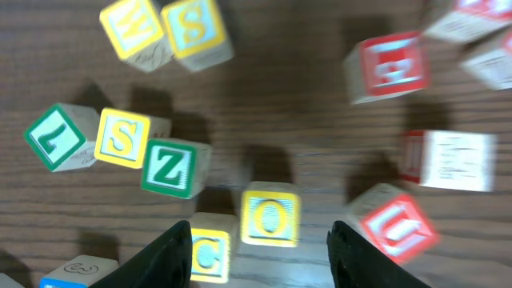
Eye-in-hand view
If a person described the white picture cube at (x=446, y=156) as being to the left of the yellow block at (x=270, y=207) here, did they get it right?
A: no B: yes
A
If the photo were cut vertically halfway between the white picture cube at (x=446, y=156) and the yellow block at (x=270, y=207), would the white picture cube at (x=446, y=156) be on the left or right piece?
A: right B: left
A
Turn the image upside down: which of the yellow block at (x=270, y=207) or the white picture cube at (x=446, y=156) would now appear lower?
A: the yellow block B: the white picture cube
B
